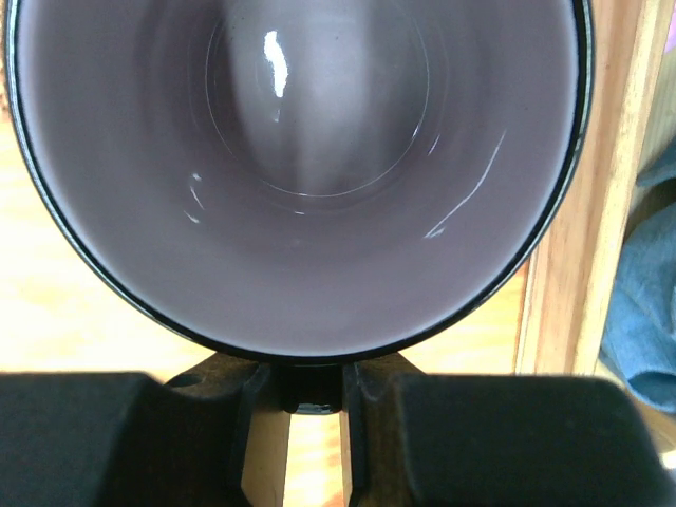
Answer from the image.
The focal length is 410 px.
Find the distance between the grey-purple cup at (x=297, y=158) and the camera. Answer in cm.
14.6 centimetres
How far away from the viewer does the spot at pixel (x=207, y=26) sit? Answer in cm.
12.1 centimetres
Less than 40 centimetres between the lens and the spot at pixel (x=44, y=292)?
yes
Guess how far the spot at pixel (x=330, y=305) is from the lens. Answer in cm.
9.9 centimetres
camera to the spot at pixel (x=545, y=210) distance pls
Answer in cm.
7.9 centimetres
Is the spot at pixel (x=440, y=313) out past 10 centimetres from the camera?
no
